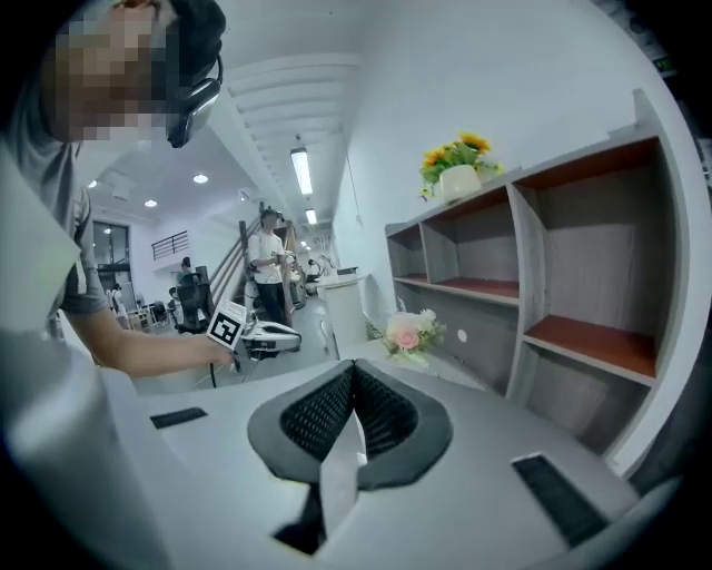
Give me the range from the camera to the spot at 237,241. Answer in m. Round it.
Somewhere near 3.75 metres.
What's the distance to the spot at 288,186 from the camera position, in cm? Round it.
Somewhere near 286 centimetres.
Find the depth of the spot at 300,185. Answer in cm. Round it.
Approximately 236 centimetres.
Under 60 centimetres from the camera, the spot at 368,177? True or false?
false
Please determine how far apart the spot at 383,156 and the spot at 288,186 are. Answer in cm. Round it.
Around 264 centimetres.
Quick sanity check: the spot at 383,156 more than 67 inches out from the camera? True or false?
false
